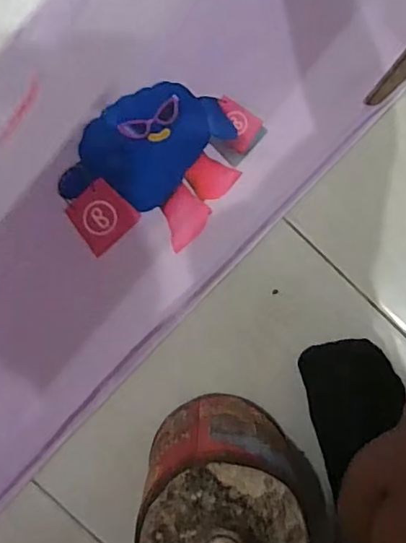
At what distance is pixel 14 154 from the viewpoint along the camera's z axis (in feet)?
1.863

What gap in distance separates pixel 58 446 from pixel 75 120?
35.2 centimetres

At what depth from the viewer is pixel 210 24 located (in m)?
0.551

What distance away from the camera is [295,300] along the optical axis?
1.843ft

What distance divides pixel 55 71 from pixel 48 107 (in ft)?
0.124

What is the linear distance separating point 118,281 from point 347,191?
0.261 m

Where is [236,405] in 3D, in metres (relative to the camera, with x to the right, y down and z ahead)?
(0.036, 0.140, 0.552)

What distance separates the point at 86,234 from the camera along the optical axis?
22.32 inches

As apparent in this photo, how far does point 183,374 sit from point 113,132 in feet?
0.869

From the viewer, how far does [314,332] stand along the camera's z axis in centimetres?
56.1

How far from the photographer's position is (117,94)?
0.569 meters

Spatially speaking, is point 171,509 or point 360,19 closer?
point 171,509

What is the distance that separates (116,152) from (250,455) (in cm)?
32.8

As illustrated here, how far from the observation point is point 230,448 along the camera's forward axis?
1.452 ft

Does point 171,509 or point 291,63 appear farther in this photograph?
point 291,63

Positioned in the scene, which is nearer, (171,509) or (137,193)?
(171,509)

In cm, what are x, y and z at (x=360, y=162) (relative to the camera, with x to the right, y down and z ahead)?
(16.5, -11.3, 55.1)

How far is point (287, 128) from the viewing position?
549 mm

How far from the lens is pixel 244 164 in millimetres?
553

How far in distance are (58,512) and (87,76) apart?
18.73 inches

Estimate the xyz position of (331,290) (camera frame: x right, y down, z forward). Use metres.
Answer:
(0.136, 0.020, 0.558)
